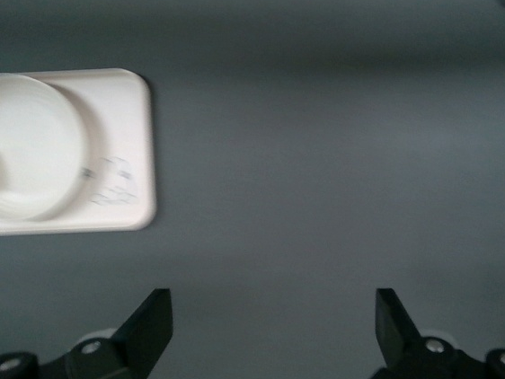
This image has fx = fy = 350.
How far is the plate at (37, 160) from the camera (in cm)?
49.9
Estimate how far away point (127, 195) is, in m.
0.491
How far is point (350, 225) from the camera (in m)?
0.494
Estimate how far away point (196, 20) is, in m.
0.488
